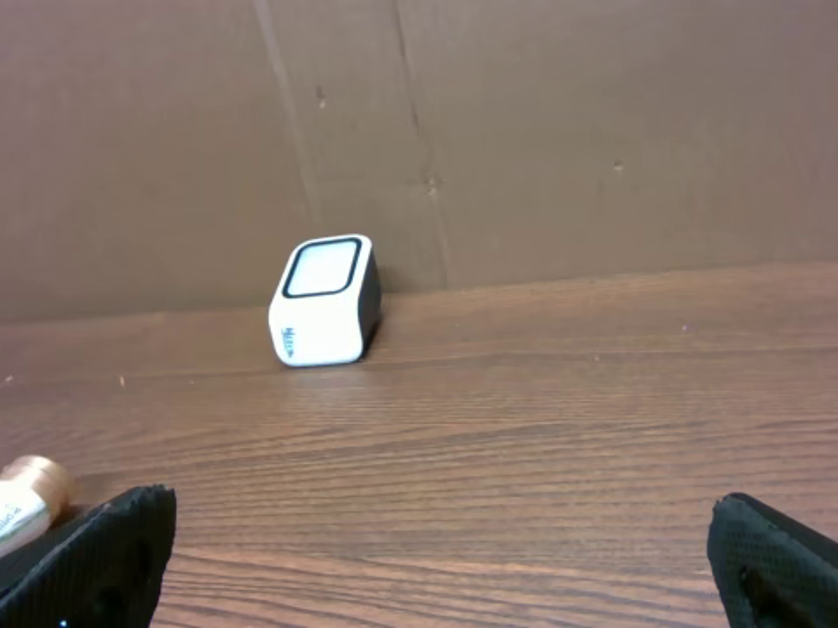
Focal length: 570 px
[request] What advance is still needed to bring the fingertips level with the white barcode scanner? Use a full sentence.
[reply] The remaining forward travel before the fingers are even with the white barcode scanner is 40 cm.
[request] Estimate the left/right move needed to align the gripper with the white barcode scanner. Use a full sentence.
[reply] The arm's lateral step to align the jaws with the white barcode scanner is 11 cm to the left.
